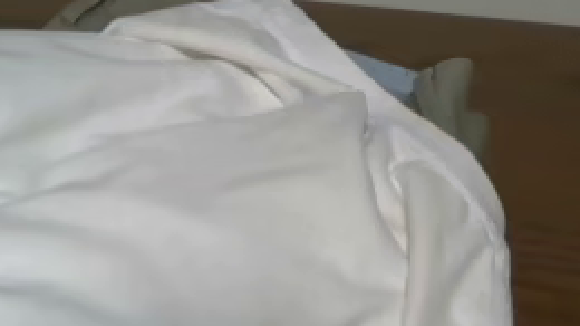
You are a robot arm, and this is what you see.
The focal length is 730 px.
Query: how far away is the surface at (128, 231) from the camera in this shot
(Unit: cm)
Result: ~21.5 centimeters
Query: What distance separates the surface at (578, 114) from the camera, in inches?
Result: ~19.0 inches
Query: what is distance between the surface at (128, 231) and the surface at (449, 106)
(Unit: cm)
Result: ~15.2 centimeters
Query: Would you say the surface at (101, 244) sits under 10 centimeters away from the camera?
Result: no
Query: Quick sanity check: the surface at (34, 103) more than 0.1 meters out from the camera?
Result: yes
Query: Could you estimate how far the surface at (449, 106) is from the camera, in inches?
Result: ~12.0 inches
